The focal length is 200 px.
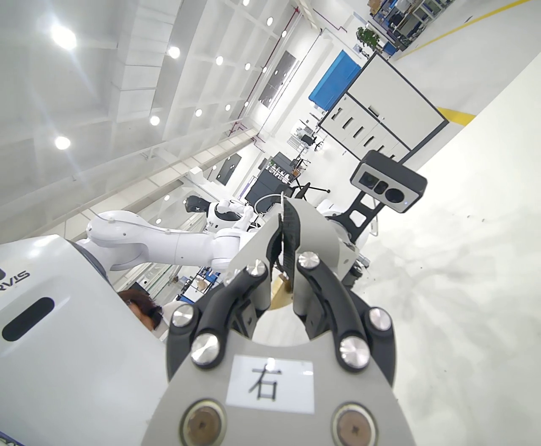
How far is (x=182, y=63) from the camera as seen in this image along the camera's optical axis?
3.37m

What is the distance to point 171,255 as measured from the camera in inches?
20.41

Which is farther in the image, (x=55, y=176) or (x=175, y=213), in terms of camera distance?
(x=175, y=213)

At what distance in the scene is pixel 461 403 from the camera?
0.16m

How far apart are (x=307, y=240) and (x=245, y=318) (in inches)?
1.71

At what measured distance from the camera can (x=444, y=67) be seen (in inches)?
95.80

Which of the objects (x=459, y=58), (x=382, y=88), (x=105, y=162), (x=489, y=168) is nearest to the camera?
(x=489, y=168)

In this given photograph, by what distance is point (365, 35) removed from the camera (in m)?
4.64

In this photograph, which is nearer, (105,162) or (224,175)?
(105,162)

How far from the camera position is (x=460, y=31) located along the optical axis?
255.2 centimetres

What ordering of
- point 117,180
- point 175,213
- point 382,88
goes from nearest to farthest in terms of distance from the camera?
point 382,88, point 117,180, point 175,213

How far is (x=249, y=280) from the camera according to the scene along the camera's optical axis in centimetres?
8.0

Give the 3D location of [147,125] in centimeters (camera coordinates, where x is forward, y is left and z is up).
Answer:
(371.9, 237.3, 167.1)

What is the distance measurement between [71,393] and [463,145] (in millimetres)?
756

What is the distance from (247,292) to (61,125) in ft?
13.19

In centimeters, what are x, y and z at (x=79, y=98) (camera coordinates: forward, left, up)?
(254.0, 266.4, 157.7)

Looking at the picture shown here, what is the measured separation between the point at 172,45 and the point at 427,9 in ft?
17.01

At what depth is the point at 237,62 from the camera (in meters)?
4.62

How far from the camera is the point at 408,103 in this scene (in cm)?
170.2

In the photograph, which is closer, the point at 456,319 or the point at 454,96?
the point at 456,319

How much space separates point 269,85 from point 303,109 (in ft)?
3.92

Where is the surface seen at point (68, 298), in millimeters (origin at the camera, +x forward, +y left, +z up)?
(300, 333, -139)

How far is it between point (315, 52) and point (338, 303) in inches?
267.92
